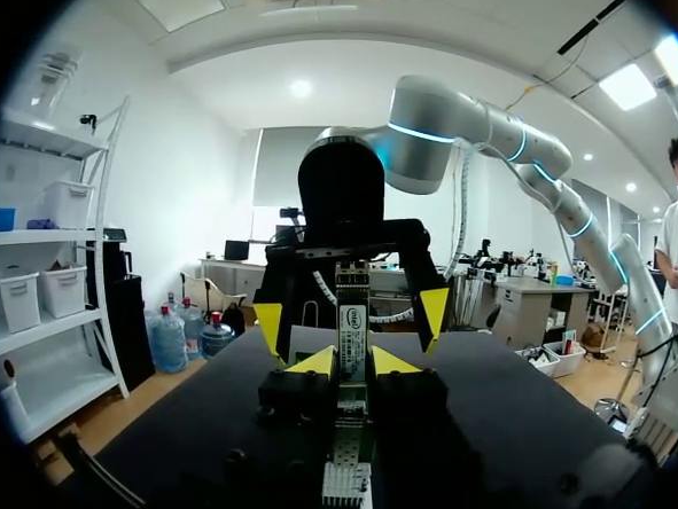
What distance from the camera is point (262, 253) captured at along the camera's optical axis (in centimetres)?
311.3

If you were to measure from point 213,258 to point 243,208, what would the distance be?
0.93 metres

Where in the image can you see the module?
(343,482)

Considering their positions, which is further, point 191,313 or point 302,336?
point 191,313

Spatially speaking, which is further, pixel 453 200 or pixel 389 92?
pixel 453 200

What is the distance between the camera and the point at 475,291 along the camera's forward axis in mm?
2152

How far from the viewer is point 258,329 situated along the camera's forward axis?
0.60 metres

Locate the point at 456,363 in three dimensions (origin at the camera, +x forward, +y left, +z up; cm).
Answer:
(43.7, -24.9, -23.6)

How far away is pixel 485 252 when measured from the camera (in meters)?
2.01

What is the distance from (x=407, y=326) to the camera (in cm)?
278.1

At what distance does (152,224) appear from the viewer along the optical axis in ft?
5.49

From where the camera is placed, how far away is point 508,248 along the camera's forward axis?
8.607 feet

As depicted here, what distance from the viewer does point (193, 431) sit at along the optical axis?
20.1cm

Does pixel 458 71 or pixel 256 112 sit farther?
pixel 256 112

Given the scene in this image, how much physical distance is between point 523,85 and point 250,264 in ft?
10.52

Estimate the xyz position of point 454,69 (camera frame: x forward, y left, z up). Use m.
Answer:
(1.407, -0.944, 1.573)

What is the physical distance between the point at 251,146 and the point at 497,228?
3594 millimetres

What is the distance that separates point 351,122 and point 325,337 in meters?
2.95
